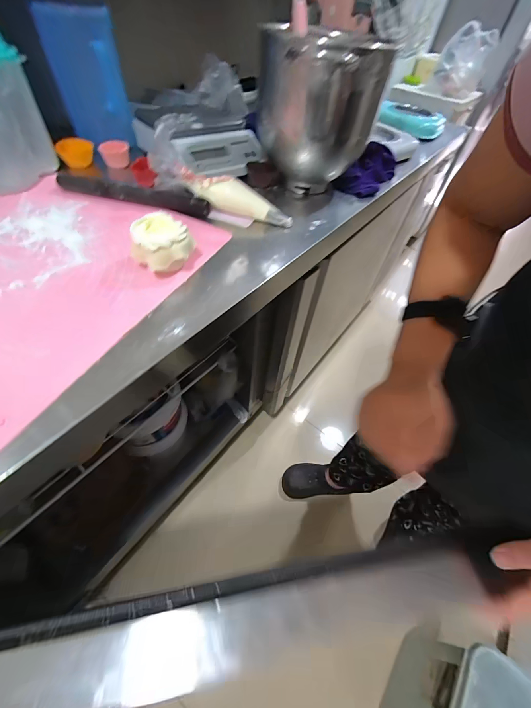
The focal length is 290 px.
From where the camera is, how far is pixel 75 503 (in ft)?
1.89

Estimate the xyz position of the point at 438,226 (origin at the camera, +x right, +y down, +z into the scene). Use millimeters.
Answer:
(205, -151, 340)

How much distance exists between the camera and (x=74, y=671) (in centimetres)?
20.9

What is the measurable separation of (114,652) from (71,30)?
83.4 centimetres

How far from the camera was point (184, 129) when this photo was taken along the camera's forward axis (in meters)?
0.57

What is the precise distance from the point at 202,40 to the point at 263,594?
127.2 cm

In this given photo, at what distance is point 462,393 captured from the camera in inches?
19.84

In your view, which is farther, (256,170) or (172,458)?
(172,458)

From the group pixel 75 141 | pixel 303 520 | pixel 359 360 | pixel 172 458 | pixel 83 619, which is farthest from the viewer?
pixel 359 360

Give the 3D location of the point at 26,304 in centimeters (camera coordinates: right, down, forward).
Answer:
(-28.3, -5.8, 34.0)

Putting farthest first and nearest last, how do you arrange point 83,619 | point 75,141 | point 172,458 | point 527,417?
point 172,458
point 75,141
point 527,417
point 83,619

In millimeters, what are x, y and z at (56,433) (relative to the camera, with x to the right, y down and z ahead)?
(-187, 71, 256)

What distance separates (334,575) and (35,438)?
0.958ft

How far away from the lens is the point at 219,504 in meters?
1.00

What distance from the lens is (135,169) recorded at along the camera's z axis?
21.53 inches

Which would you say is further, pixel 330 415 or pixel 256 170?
pixel 330 415

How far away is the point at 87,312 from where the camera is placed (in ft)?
1.12

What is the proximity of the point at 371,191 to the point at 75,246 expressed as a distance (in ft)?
1.89

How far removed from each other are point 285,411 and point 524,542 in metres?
0.98

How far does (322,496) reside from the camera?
101.0 centimetres

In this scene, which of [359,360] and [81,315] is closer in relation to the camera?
[81,315]

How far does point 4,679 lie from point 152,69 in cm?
128.0

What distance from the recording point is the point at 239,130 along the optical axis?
61.1 centimetres
